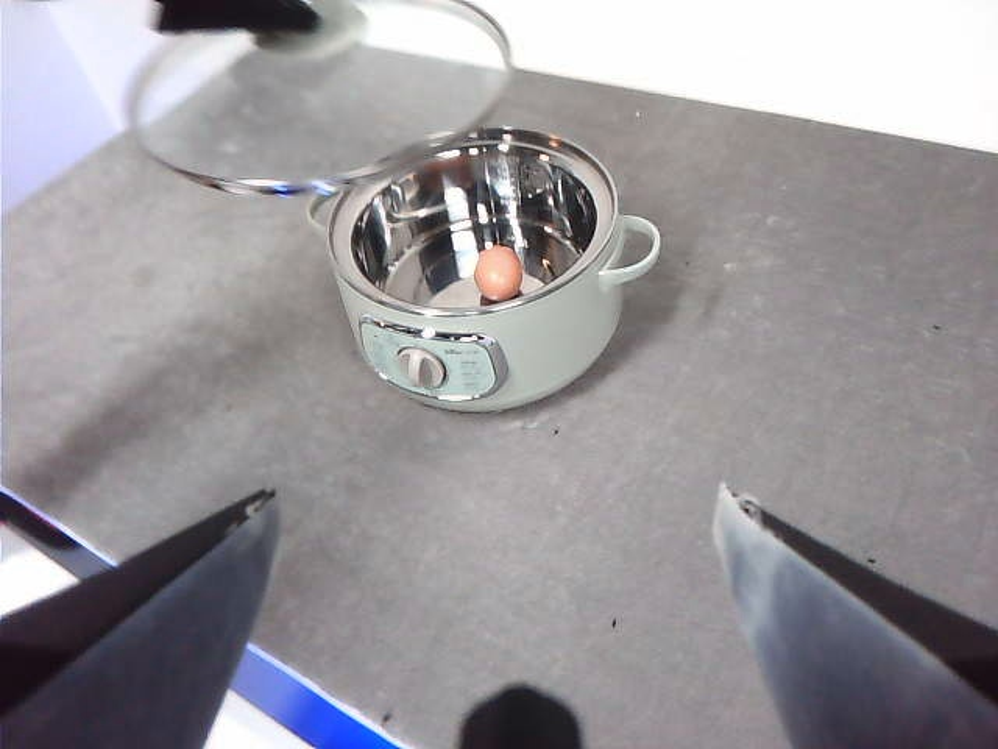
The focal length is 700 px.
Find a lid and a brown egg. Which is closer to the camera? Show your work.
Lid: pixel (278, 113), depth ≈ 45.9 cm
Brown egg: pixel (496, 272), depth ≈ 59.7 cm
Comparison: 45.9 < 59.7
Closer to the camera: lid
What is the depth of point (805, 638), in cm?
8.4
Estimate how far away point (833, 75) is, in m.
0.77
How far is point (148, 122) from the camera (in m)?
0.45
